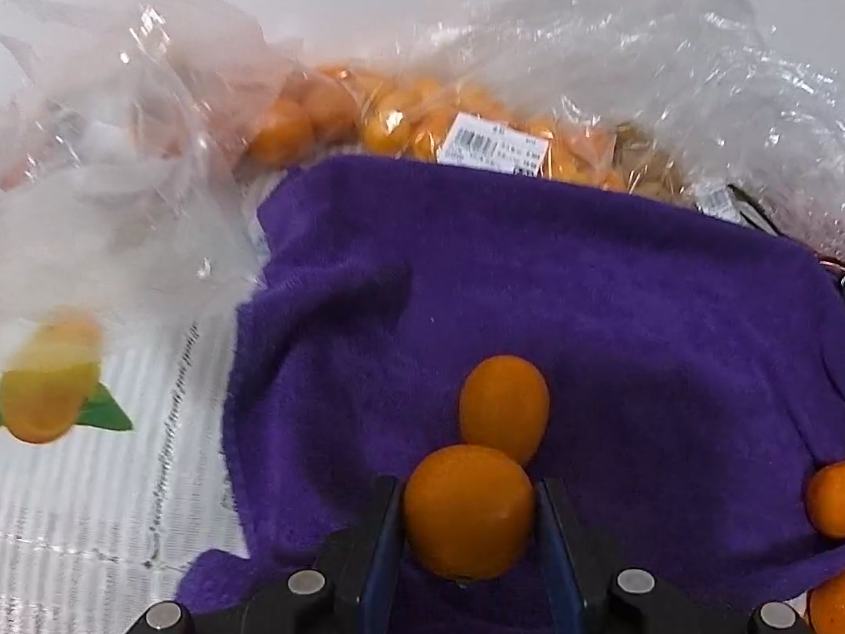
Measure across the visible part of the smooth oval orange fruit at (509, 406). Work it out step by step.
True size ≈ 3.1 cm
Edges: (462, 387), (547, 422)
Apparent size = √((547 − 462)² + (422 − 387)²) = 92 px
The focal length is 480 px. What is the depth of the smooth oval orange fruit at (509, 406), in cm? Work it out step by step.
Distance from the camera = focal length × true size ÷ apparent size = 480 × 3.1 ÷ 92 = 16.2 cm
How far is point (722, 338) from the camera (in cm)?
24.5
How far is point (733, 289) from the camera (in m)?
0.272
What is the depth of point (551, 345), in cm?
21.0
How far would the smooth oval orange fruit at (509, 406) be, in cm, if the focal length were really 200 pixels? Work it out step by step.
Distance from the camera = focal length × true size ÷ apparent size = 200 × 3.1 ÷ 92 = 6.7 cm
